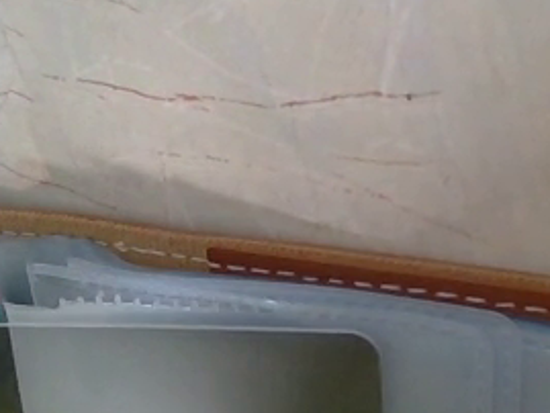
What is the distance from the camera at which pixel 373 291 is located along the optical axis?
82mm

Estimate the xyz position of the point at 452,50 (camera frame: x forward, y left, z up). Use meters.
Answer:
(0.074, -0.016, 0.014)

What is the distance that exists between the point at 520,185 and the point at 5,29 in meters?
0.065

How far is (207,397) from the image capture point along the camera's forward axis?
0.089m

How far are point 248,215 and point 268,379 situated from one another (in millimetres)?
19

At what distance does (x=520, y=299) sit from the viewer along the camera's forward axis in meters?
0.074

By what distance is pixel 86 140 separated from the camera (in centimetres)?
10.1

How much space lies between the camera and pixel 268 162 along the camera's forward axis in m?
0.088

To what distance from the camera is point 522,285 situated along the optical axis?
0.075 meters

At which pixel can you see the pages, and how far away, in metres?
[544, 407], 0.072 metres

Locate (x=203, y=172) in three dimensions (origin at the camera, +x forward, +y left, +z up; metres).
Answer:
(0.093, 0.008, 0.004)

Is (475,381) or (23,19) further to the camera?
(23,19)

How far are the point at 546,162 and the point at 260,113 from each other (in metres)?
0.030

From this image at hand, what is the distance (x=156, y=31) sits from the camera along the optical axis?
0.298 feet

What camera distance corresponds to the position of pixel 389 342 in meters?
0.078

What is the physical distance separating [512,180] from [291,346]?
0.092 ft
